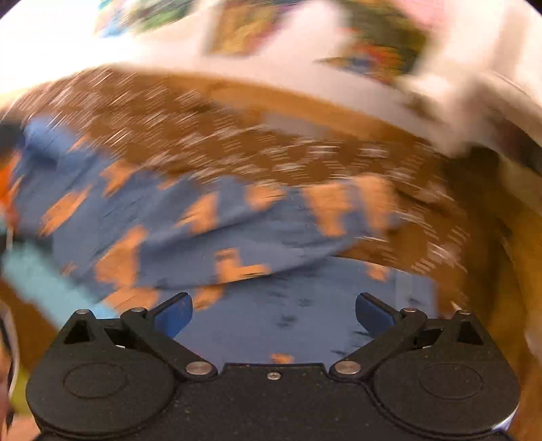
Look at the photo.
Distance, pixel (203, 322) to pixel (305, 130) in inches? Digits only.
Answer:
17.8
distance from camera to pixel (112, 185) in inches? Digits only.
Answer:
11.2
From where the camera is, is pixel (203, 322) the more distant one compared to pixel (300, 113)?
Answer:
Nope.
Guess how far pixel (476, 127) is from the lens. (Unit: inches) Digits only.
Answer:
9.4
